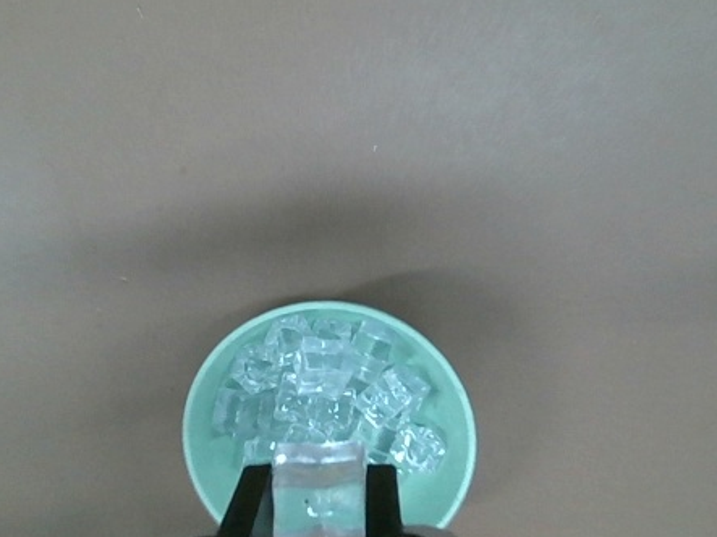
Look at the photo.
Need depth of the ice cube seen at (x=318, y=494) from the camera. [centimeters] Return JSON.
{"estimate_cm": 14.6}
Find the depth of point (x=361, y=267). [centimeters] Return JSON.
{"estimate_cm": 32.3}
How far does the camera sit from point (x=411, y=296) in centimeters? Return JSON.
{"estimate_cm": 32.4}
